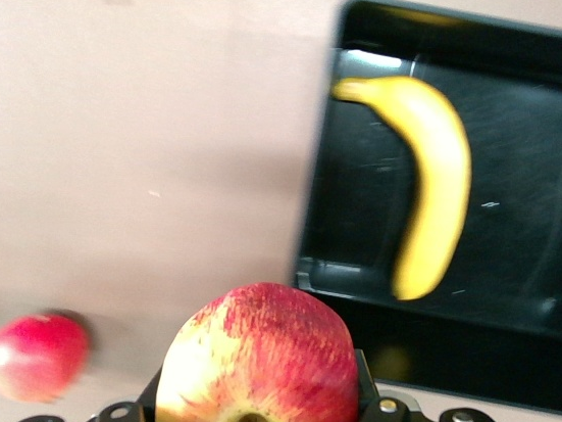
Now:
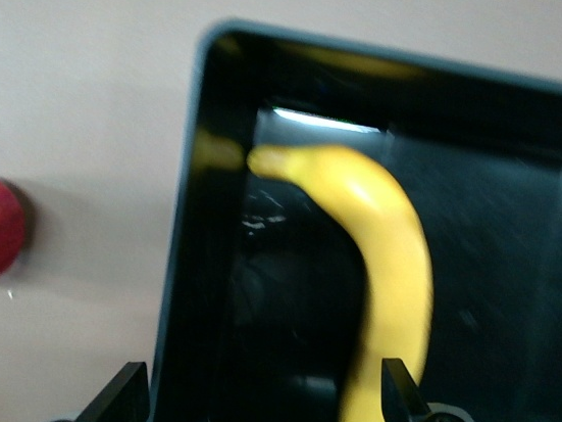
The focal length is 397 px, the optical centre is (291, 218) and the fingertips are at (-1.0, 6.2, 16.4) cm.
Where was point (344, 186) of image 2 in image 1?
[411, 107]
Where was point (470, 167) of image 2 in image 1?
[500, 91]
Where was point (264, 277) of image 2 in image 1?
[345, 173]
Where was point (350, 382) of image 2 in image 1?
[407, 245]
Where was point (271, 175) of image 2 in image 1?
[350, 98]
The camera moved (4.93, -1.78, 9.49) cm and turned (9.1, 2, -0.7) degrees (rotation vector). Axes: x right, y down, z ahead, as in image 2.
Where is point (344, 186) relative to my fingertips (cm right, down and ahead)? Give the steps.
Same point in image 1: (411, 107)
Lens distortion: small
Without the rotation = (411, 107) rotated by (-9.1, -2, 0.7) degrees = (394, 175)
Shift in x = 394 − 344 = 50 px
Pixels from centre = 394 − 291 = 103 px
Depth = (focal length × move right − pixels from centre × move ahead) / shift = (397 × 4.93 − 103 × 9.49) / 50 = (1957.21 − 977.47) / 50 = 979.74 / 50 = 19.6 cm
Right of the camera = (x − centre x) × depth / focal length = (344 − 291) × 19.6 / 397 = 2.6 cm
Down from the camera = (y − centre y) × depth / focal length = (186 − 218) × 19.6 / 397 = -1.6 cm
From the fingertips = (right, down, depth) − fingertips = (2.6, -1.6, 19.6) − (-1.0, 6.2, 16.4) = (3.6, -7.8, 3.2) cm
Between the fingers? no
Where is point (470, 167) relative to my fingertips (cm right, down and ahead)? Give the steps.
Same point in image 1: (500, 91)
Lens distortion: small
Without the rotation = (500, 91) rotated by (-9.1, -2, 0.7) degrees = (477, 162)
Shift in x = 477 − 470 = 7 px, too small to triangulate
Estimated depth ≈ 23.3 cm
Right of the camera = (x − centre x) × depth / focal length = (470 − 291) × 23.3 / 397 = 10.5 cm
Down from the camera = (y − centre y) × depth / focal length = (167 − 218) × 23.3 / 397 = -3.0 cm
From the fingertips = (right, down, depth) − fingertips = (10.5, -3.0, 23.3) − (-1.0, 6.2, 16.4) = (11.5, -9.2, 6.9) cm
Between the fingers? no
